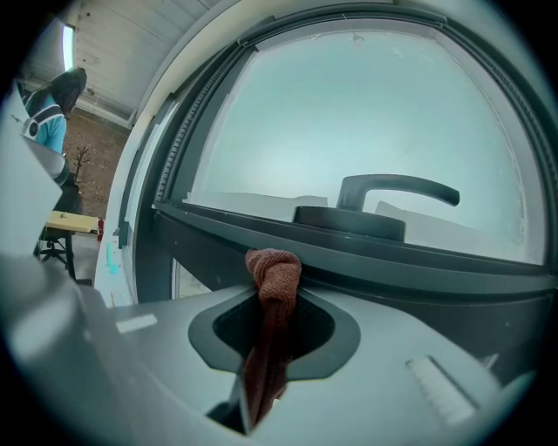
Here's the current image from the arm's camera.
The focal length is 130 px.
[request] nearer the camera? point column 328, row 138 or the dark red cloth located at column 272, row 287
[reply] Looks like the dark red cloth located at column 272, row 287.
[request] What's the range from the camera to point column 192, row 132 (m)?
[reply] The depth is 0.289 metres.
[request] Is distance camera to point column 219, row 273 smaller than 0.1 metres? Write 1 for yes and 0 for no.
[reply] 0
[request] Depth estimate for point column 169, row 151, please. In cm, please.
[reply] It's roughly 26.4 centimetres from the lens.
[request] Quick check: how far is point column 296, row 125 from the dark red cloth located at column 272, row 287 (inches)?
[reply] Roughly 9.8 inches in a straight line.
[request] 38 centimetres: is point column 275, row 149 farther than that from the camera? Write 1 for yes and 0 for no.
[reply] 0
